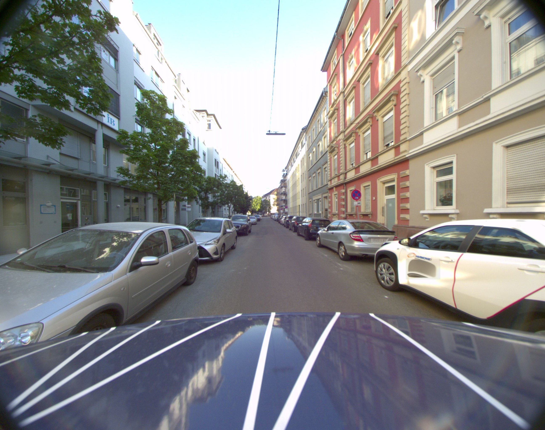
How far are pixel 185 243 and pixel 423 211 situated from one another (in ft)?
31.1

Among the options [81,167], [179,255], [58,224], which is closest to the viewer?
[179,255]

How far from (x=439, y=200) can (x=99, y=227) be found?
660 inches

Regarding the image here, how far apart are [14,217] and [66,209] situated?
4351 millimetres

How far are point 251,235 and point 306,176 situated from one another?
18.2 meters

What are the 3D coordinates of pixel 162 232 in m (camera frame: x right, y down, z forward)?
(-2.25, 0.32, 3.89)

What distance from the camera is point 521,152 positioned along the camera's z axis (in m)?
5.26

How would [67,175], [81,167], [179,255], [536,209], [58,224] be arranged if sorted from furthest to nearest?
[81,167] → [58,224] → [67,175] → [536,209] → [179,255]

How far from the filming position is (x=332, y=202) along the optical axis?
19350 mm

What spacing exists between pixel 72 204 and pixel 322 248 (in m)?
12.9

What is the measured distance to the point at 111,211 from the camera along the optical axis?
1223cm

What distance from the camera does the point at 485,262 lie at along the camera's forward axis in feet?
7.15

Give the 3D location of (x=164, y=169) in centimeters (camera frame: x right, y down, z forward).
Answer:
(-579, -253, 1013)

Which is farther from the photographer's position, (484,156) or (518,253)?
(484,156)

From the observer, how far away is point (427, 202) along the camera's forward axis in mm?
8070

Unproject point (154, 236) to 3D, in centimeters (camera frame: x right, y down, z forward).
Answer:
(-215, 34, 344)

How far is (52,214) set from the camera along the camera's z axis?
8803 mm

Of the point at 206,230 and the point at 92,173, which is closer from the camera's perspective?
the point at 206,230

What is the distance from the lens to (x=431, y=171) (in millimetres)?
7947

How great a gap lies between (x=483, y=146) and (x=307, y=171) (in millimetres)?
25416

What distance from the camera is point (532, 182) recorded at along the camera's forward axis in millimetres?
5018

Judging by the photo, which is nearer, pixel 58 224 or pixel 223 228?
pixel 223 228

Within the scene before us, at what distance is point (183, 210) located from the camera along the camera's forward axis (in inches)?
966
